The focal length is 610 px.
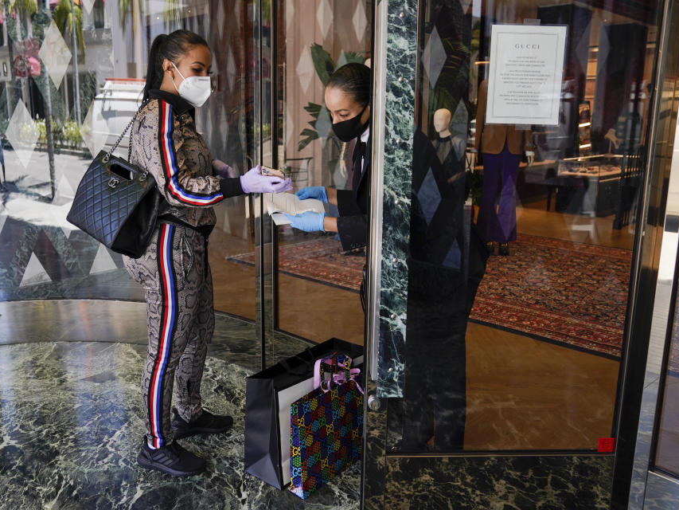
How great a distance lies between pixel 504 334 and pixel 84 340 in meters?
2.61

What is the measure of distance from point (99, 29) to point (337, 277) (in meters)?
1.89

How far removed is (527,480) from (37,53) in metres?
3.09

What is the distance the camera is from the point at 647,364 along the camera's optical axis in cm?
176

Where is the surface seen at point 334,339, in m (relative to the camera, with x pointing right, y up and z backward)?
(-0.02, -0.32, -2.30)

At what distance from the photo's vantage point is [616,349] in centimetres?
177

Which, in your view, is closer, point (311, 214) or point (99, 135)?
point (311, 214)

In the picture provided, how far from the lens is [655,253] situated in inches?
65.9

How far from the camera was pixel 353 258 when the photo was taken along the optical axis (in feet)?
7.93

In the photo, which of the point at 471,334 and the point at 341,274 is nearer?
the point at 471,334

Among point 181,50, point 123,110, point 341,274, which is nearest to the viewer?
point 181,50

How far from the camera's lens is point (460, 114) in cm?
163

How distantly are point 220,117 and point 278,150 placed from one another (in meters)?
0.48

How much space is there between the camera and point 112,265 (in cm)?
345

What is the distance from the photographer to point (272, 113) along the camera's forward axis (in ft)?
8.74

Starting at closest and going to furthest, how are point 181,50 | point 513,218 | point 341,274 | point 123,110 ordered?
point 513,218 → point 181,50 → point 341,274 → point 123,110

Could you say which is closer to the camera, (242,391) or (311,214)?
(311,214)

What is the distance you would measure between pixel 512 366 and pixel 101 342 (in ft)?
8.30

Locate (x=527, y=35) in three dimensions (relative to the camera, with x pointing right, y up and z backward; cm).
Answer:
(49, 57, -159)

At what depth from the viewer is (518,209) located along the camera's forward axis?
1.70 meters

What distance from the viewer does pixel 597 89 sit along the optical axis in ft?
5.30

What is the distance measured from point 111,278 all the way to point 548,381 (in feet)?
8.34

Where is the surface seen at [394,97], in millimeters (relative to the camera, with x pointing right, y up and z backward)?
(140, 400, -1543)
